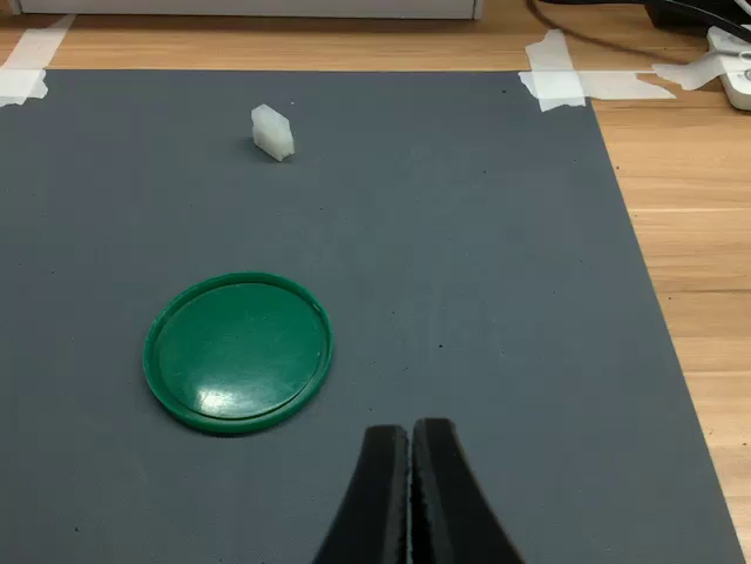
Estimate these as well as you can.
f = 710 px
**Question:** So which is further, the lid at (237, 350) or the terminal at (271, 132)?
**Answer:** The terminal

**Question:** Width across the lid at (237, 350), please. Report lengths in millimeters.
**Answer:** 85 mm

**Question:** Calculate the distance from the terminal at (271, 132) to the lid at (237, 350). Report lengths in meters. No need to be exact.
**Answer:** 0.15 m

